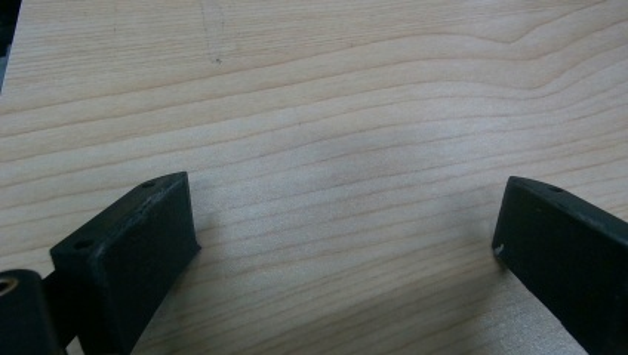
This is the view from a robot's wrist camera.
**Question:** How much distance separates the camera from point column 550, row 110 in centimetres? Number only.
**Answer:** 12.1

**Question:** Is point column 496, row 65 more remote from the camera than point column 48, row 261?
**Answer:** yes

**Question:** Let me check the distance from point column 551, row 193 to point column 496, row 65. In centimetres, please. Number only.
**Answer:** 7.7

